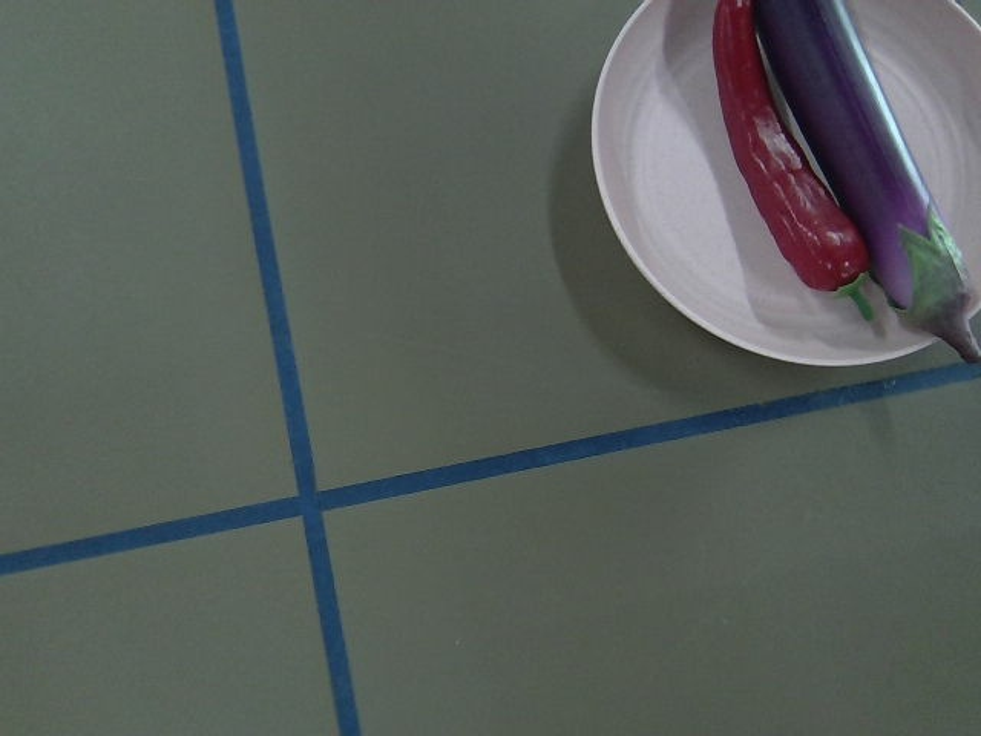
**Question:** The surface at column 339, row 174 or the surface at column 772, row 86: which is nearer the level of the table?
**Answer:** the surface at column 339, row 174

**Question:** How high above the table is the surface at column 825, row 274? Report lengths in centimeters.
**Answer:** 2.7 centimetres

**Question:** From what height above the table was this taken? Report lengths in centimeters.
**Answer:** 35.9 centimetres

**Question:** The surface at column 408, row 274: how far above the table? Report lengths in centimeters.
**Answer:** 0.0 centimetres

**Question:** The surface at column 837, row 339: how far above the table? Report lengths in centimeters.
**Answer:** 2.3 centimetres

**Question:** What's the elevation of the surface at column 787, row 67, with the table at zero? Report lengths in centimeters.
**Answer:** 3.4 centimetres

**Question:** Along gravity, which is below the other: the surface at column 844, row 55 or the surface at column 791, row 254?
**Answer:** the surface at column 791, row 254

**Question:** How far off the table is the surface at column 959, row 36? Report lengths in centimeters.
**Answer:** 2.5 centimetres

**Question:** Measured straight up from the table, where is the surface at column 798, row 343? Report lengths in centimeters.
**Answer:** 2.5 centimetres

